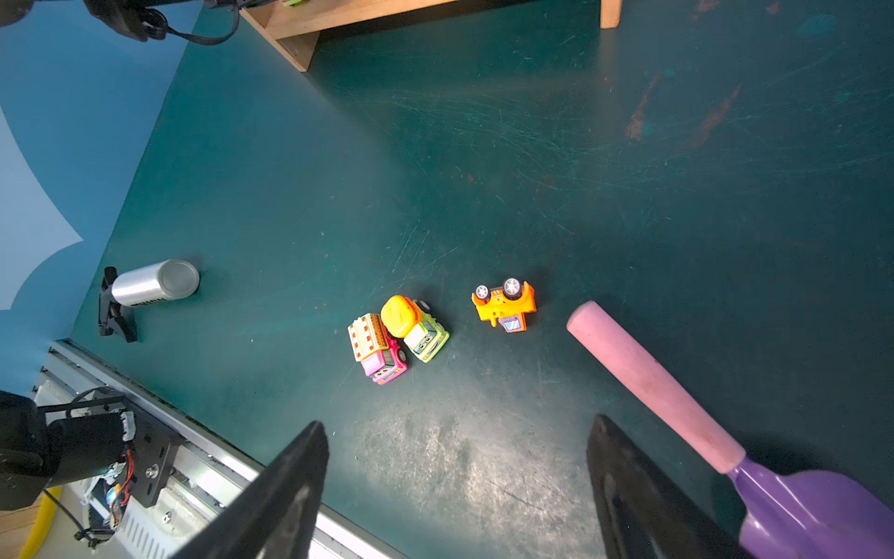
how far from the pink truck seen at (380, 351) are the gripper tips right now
The pink truck seen at (380, 351) is 166 millimetres away.
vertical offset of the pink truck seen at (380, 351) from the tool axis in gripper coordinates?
The up/down move of the end effector in its own frame that lines it up with the pink truck seen at (380, 351) is 88 millimetres down.
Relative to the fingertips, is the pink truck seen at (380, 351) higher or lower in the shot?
In the shot, the pink truck seen at (380, 351) appears higher than the fingertips.
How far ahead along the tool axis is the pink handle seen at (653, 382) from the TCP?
The pink handle seen at (653, 382): 67 millimetres.
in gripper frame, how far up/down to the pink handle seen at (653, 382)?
For the arm to point straight at the pink handle seen at (653, 382), its up/down shift in the gripper frame is 54 millimetres down.
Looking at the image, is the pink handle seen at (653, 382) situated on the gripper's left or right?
Right, I think.
